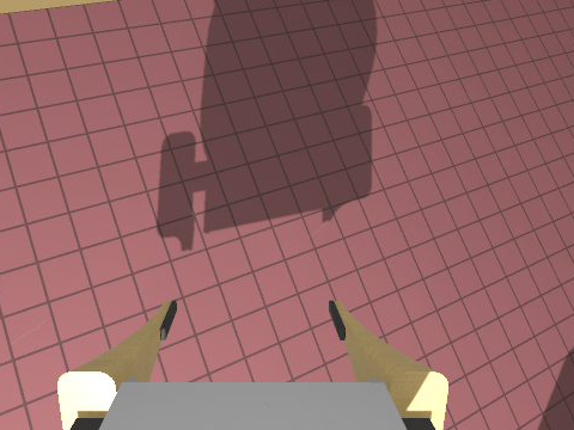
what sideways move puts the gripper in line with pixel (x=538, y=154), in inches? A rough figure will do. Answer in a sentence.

The sideways correction needed to align the end effector with pixel (x=538, y=154) is 8 in to the right.

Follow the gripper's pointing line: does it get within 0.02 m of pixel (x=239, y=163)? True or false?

false

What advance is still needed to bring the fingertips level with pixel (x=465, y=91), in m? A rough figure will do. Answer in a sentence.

In the pointing direction, the distance still to close between the jaws and pixel (x=465, y=91) is 0.14 m.

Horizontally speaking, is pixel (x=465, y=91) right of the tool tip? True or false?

true

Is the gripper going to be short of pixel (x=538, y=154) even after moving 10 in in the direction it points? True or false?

false

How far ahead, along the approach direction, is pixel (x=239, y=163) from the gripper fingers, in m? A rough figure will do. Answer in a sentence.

The approach-axis offset between the TCP and pixel (x=239, y=163) is 0.07 m.

